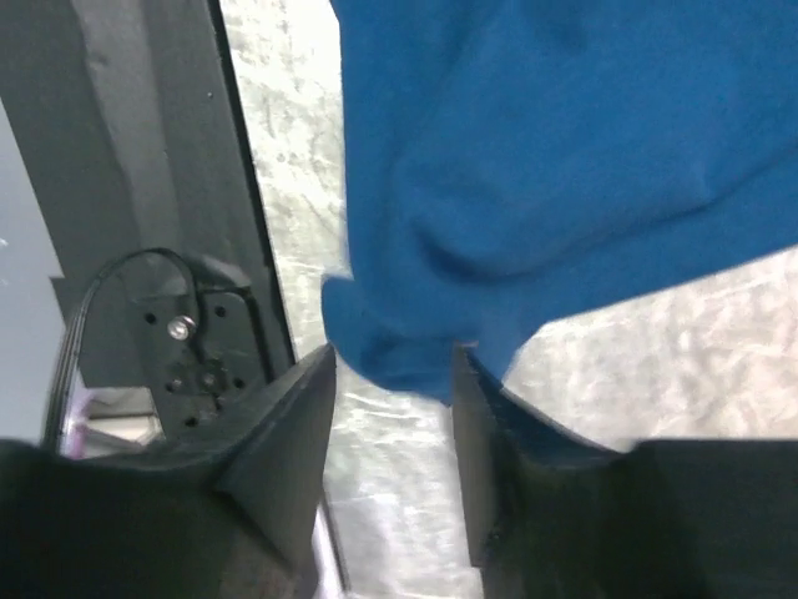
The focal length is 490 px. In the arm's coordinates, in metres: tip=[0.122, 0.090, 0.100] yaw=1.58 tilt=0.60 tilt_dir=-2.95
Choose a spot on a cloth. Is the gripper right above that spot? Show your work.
Cloth: at (557, 159)
Spot straight below the gripper: (418, 294)
Offset right in the image ≈ 0.057 m
Offset up in the image ≈ 0.057 m
Image right, in the arm's axes = (cos(yaw), sin(yaw)) = (cos(1.58), sin(1.58)) = (-0.009, 1.000)
Image up, in the arm's axes = (-sin(yaw), cos(yaw)) = (-1.000, -0.009)
Move = offset right × image right + offset up × image up = 0.057 × (-0.009, 1.000) + 0.057 × (-1.000, -0.009) = (-0.058, 0.056) m
Goal = tip + move = (0.122, 0.090) + (-0.058, 0.056) = (0.064, 0.146) m
Length of the move = √((-0.058)² + 0.056²) = 0.081 m
Lined up (within 0.02 m)? 0.081 ≥ 0.02, so no
